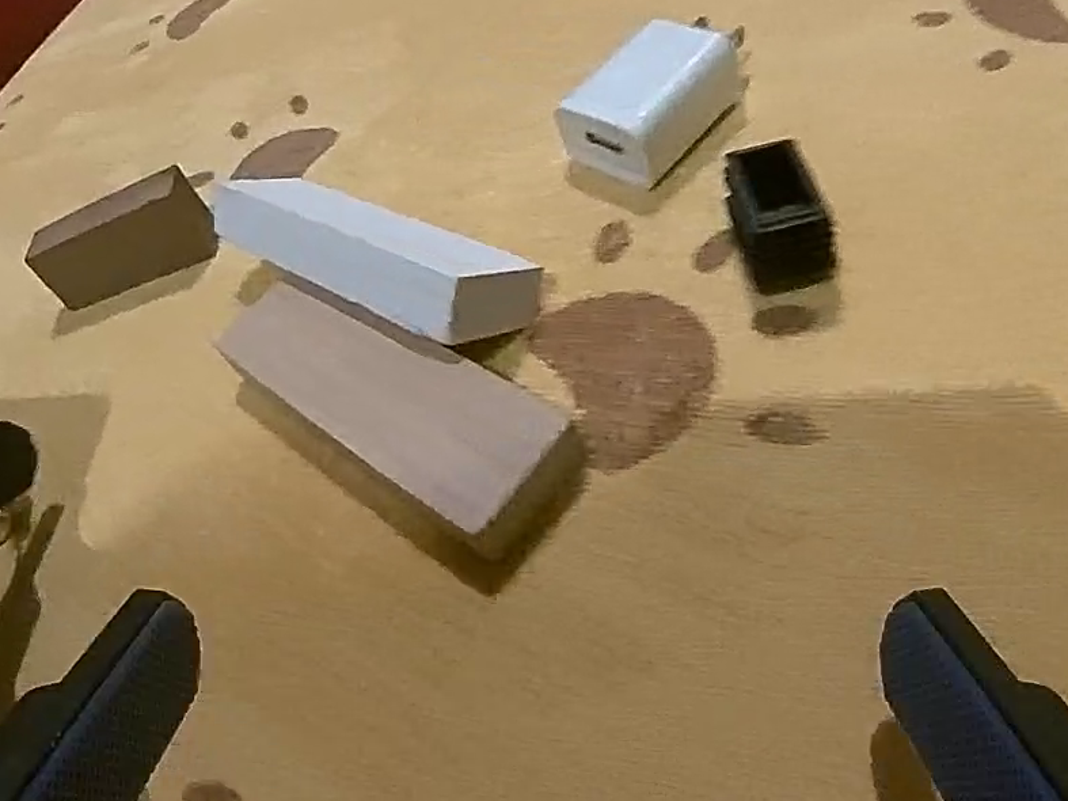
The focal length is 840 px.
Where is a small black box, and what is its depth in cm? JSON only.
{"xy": [779, 215], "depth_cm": 16.1}
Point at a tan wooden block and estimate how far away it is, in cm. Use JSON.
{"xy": [406, 418], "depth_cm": 16.5}
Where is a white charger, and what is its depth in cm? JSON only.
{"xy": [650, 106], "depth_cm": 19.5}
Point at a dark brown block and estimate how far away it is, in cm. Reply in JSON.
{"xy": [121, 235], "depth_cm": 22.5}
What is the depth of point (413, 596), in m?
0.157
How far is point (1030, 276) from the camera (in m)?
0.164
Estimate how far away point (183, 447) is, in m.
0.195
